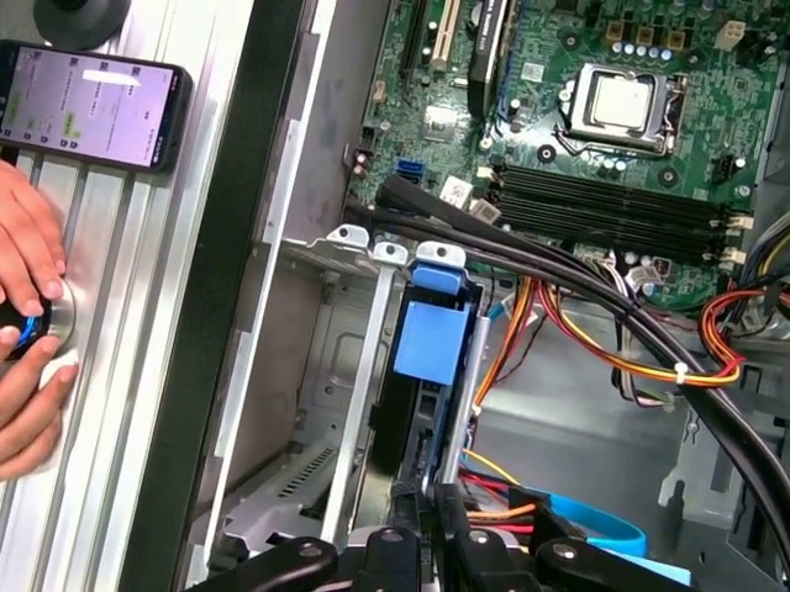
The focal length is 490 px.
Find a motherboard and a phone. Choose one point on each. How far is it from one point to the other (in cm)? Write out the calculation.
Motherboard: pixel (607, 122), depth: about 30.0 cm
Phone: pixel (94, 107), depth: about 35.4 cm
Offset across the image: about 35.4 cm
Depth offset = 35.4 - 30.0 = 5.4 cm
Straight-line distance = sqrt(offset across the image^2 + depth offset^2) = sqrt(35.4^2 + 5.4^2) = 35.8 cm
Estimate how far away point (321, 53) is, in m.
0.171
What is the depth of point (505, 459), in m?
0.318
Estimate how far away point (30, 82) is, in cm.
36.2
